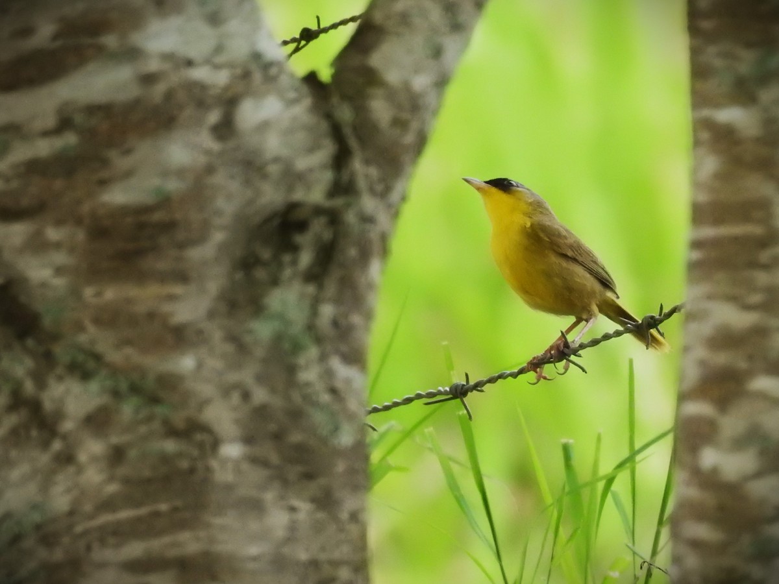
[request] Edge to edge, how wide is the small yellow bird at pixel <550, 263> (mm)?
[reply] Roughly 45 mm.
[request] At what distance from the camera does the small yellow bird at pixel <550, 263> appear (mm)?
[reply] 746 mm or so.
